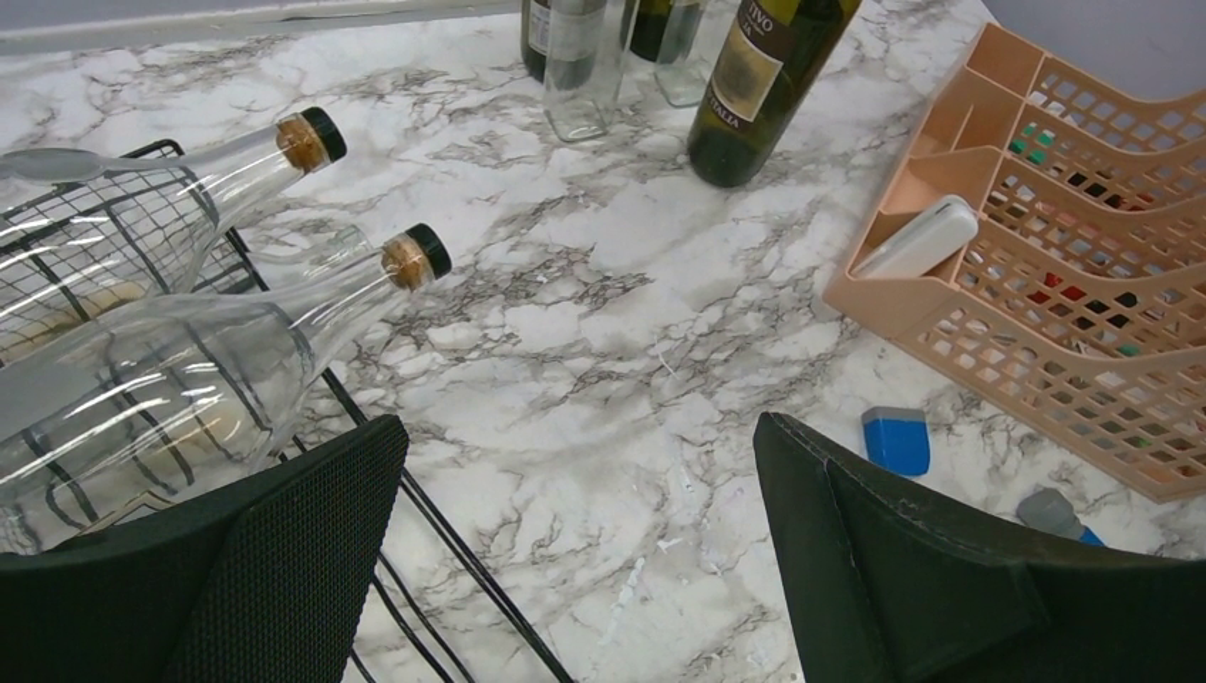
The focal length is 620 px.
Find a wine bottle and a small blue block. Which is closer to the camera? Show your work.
Wine bottle: pixel (650, 36), depth ≈ 59.5 cm
Small blue block: pixel (893, 433), depth ≈ 46.6 cm
Compare the depths: 46.6 < 59.5
Closer to the camera: small blue block
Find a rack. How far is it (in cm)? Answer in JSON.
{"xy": [1057, 316], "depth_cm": 52.4}
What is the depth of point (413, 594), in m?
0.39
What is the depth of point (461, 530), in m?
0.41
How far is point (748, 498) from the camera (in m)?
0.45
